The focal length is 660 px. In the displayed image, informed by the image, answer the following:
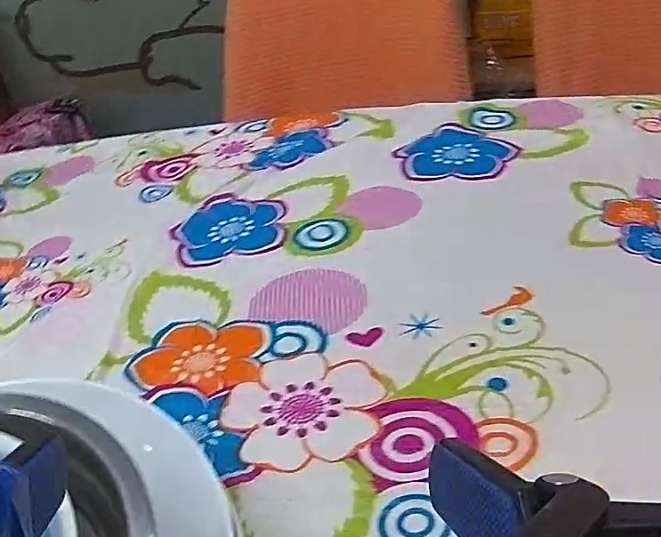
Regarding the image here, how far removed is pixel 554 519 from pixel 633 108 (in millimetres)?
492

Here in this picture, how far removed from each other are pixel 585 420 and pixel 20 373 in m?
0.286

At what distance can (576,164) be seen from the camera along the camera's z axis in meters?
0.428

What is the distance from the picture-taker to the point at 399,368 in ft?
0.982

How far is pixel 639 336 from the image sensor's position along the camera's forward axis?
0.289 metres

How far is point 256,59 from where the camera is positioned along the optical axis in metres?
0.957

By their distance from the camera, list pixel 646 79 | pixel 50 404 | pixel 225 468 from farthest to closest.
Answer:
pixel 646 79 → pixel 225 468 → pixel 50 404

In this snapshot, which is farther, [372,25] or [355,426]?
[372,25]

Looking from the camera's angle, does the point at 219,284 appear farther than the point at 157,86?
No

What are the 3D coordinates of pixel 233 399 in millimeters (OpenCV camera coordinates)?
(-44, 60, 299)

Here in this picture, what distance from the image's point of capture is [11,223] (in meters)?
0.495

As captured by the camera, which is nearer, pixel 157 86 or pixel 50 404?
pixel 50 404

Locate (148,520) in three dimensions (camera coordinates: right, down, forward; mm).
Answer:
(-51, 72, 174)

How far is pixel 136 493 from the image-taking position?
18.2 centimetres

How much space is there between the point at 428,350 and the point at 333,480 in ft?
0.273

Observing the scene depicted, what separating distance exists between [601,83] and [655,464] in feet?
2.546

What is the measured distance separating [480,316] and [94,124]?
159.3cm

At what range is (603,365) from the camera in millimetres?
278

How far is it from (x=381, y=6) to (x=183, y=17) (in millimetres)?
777

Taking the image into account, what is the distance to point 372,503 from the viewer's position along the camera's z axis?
240 millimetres

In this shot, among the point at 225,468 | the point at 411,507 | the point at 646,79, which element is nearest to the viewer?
the point at 411,507

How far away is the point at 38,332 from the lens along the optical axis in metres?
0.363

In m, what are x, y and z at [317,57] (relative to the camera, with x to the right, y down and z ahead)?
(-0.015, -0.306, 0.933)
